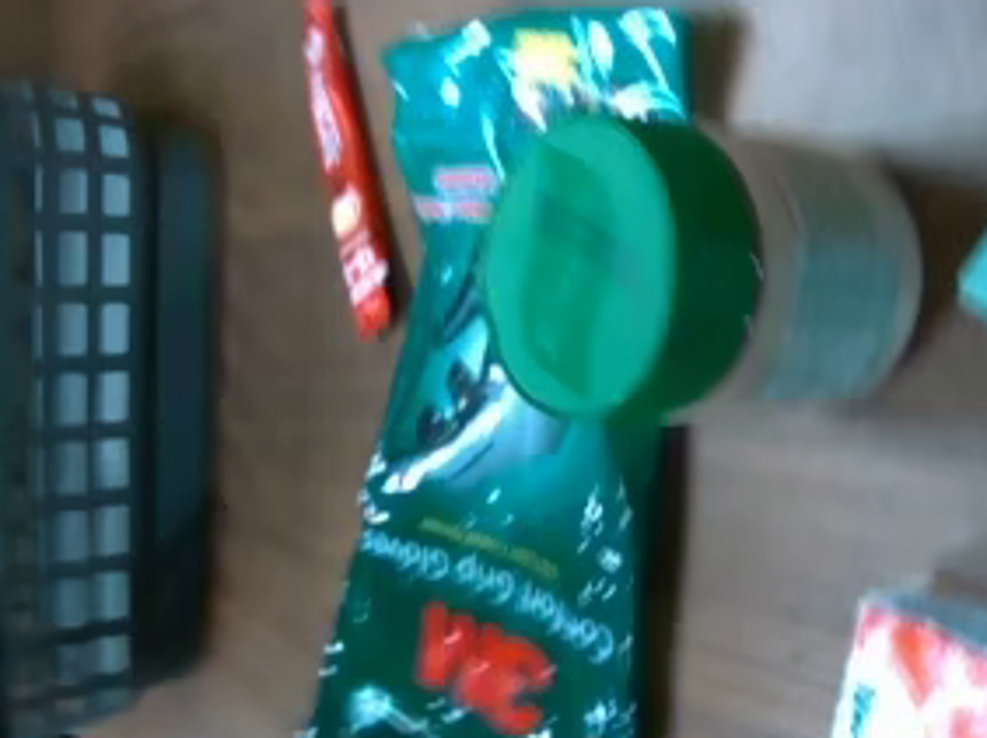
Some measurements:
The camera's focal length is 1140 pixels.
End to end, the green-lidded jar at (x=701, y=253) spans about 0.098 meters.
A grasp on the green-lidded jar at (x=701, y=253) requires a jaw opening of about 0.056 meters.
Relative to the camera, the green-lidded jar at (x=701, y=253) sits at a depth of 0.216 meters.
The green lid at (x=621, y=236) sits 0.225 meters from the camera.
